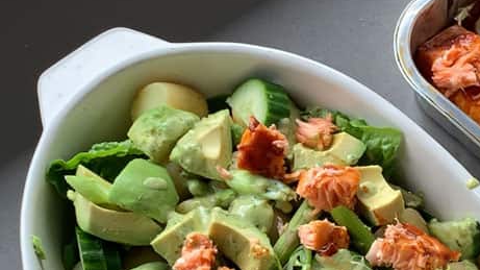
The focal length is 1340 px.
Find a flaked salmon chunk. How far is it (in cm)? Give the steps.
Position in the image: (409, 253)
Edges: (370, 247), (457, 259)
Apparent size = √((457 - 370)² + (259 - 247)²) = 88 px
True size ≈ 4.3 cm
Distance from the camera = focal length × true size / apparent size = 1340 × 4.3 / 88 = 65.5 cm
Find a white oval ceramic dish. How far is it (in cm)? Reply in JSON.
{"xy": [429, 170], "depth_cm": 70.1}
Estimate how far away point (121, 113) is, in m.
0.715
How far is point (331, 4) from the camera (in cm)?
84.0
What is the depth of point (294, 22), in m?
0.836
